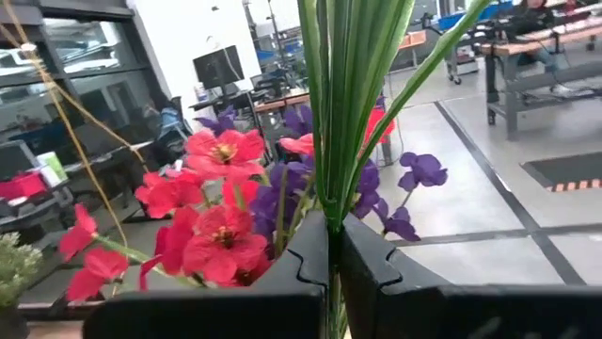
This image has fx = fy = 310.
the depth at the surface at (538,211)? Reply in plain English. Relative to the camera, the surface at (538,211) sits at a depth of 69.8 in.
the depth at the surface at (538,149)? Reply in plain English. Relative to the camera, the surface at (538,149) sits at a depth of 96.4 in.
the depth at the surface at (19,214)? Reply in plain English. Relative to the camera, the surface at (19,214) sits at a depth of 70.0 in.
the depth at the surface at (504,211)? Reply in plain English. Relative to the camera, the surface at (504,211) sits at a depth of 72.9 in.
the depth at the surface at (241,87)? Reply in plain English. Relative to the camera, the surface at (241,87) sits at a depth of 127.3 in.
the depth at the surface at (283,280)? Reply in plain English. Relative to the camera, the surface at (283,280) sits at a depth of 2.4 in.
